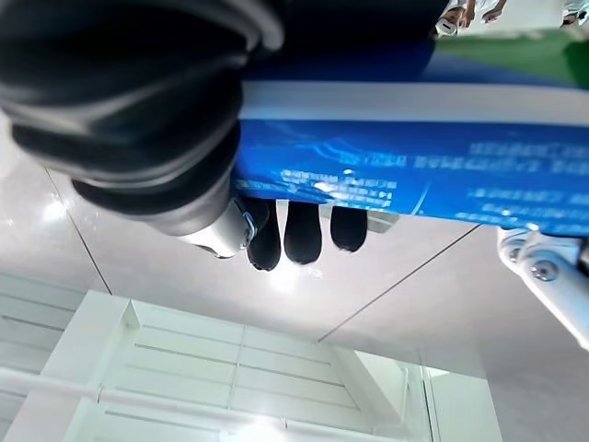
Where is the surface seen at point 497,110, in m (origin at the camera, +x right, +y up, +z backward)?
(0.053, 0.030, -0.070)

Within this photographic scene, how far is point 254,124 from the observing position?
0.087 metres

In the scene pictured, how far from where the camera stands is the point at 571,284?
175 mm

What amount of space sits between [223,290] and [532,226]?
989 mm

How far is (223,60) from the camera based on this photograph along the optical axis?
62mm

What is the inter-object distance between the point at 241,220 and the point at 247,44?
53mm

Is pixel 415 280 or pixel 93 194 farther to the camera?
pixel 415 280

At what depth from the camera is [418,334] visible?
3.700 ft

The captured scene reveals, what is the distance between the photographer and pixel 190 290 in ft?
3.420

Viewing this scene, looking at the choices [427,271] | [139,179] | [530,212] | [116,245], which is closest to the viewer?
[139,179]

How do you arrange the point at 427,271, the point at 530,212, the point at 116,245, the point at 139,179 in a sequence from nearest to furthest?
the point at 139,179, the point at 530,212, the point at 427,271, the point at 116,245

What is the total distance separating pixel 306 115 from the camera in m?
0.084

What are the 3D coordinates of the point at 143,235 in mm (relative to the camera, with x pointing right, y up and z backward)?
(-396, 0, -841)

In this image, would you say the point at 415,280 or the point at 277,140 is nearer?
the point at 277,140

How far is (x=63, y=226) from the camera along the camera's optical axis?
0.864 m

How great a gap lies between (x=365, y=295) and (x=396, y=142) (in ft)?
3.028

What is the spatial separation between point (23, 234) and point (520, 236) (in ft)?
3.973

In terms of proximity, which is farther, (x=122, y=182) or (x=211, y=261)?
(x=211, y=261)

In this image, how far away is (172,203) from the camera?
0.069 meters

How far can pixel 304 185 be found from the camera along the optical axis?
10.4 cm

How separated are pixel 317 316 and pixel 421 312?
1.175 ft

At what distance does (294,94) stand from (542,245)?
7.87 inches

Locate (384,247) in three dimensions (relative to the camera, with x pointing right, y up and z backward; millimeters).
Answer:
(271, -32, -757)
